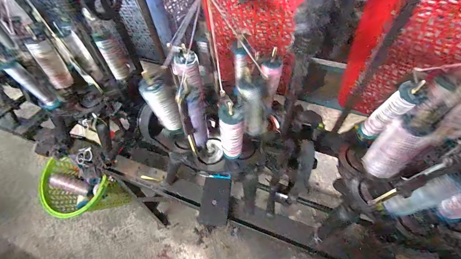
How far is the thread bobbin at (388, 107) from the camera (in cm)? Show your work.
Endpoints: (360, 139), (421, 83)
Physical size: about 17.6 cm
Size in the image = sqrt((421 - 360)^2 + (139 - 83)^2) = 83 px
Focal length: about 230 px
Depth = focal length * physical size / size in the image = 230 * 17.6 / 83 = 48.8 cm
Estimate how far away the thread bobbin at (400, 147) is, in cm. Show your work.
Endpoints: (364, 168), (430, 137)
Physical size: about 13.6 cm
Size in the image = sqrt((430 - 364)^2 + (168 - 137)^2) = 73 px
Depth = focal length * physical size / size in the image = 230 * 13.6 / 73 = 42.8 cm
